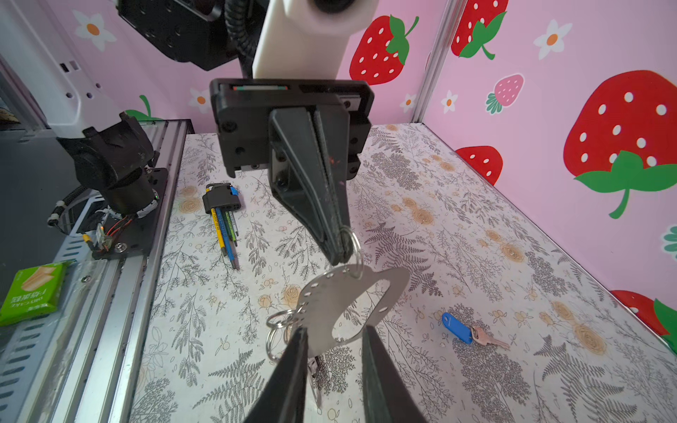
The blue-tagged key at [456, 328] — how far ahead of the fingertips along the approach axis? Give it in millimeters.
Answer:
158 millimetres
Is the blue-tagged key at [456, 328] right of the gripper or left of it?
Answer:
Right
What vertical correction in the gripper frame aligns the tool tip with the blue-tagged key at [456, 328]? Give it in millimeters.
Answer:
203 millimetres down
